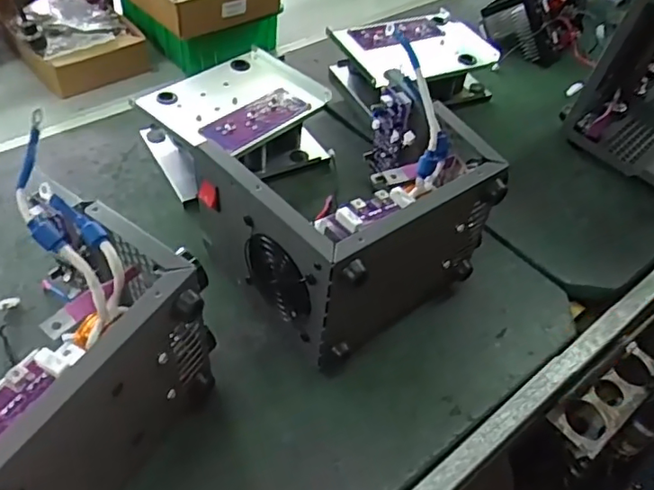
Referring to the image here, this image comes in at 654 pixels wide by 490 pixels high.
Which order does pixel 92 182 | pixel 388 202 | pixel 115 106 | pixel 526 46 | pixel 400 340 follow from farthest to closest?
pixel 526 46
pixel 115 106
pixel 92 182
pixel 400 340
pixel 388 202

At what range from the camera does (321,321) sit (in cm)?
48.0

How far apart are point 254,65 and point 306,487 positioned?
20.87 inches

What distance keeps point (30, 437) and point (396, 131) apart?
1.474 feet

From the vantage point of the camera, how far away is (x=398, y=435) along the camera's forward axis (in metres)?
0.498

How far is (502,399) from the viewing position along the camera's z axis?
1.722ft

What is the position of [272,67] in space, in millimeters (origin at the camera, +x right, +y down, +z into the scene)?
(-72, -232, 759)

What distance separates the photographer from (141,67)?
83.4 centimetres

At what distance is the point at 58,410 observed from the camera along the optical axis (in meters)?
0.334

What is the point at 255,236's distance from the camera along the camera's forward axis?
49.8cm

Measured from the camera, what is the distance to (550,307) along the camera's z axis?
23.69 inches

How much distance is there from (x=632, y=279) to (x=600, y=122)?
209 mm

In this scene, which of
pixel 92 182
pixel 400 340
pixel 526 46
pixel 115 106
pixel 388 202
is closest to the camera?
pixel 388 202

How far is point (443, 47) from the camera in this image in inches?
32.33

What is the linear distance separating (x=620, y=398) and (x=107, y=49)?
765 millimetres

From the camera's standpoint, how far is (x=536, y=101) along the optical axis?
827mm

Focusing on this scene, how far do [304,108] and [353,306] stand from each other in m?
0.322

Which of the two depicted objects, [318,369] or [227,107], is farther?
[227,107]

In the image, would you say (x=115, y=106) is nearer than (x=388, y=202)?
No

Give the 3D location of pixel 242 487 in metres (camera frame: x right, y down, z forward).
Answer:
(-0.067, 0.193, 0.458)

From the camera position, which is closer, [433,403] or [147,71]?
[433,403]

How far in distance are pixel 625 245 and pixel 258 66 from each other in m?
0.497

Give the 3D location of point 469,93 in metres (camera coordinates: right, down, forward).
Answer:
(0.204, -0.217, 0.837)
